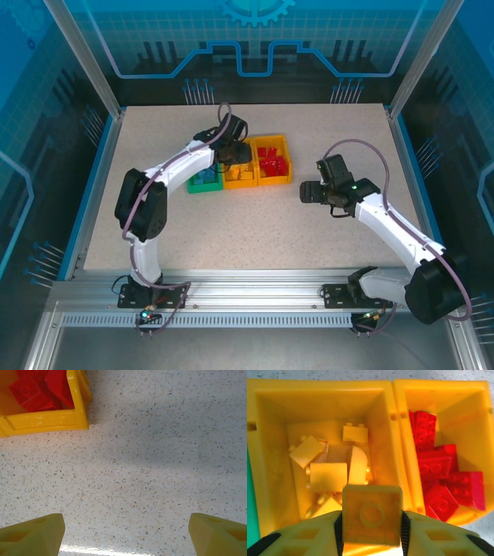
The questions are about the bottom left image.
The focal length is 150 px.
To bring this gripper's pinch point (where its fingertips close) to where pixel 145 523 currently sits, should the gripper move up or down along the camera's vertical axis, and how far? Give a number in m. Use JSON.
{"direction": "down", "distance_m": 0.048}

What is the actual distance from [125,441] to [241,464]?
16.3cm

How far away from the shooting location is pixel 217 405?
0.215m

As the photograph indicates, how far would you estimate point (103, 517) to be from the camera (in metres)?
0.217

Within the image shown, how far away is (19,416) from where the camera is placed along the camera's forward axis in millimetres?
194

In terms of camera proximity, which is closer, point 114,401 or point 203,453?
point 203,453

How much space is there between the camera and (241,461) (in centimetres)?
20.4

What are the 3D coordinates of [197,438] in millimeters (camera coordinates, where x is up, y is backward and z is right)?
(38, -214, 104)

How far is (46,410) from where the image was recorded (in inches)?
7.99

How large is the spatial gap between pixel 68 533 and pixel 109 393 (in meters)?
0.220

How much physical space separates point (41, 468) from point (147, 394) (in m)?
0.198

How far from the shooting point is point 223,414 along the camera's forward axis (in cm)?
21.3

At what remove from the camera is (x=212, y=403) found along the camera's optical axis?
21.6 cm

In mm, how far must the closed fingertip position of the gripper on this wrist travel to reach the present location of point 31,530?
51

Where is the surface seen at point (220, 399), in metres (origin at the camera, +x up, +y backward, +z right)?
(0.093, -0.216, 0.139)

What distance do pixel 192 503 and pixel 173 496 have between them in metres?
0.028

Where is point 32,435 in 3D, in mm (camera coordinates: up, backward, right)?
(48, -242, -148)

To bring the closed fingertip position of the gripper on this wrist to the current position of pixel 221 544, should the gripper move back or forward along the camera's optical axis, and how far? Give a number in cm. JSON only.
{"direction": "back", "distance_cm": 3.0}

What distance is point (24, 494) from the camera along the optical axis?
0.234m

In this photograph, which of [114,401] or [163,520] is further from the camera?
[114,401]

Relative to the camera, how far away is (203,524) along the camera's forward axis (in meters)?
0.077

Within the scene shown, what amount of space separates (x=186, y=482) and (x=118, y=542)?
0.127 metres

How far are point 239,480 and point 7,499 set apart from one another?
0.345 metres

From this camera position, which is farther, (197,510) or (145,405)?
(145,405)

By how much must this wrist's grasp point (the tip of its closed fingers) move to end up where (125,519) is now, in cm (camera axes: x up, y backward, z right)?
(-4.3, -12.1, 0.0)
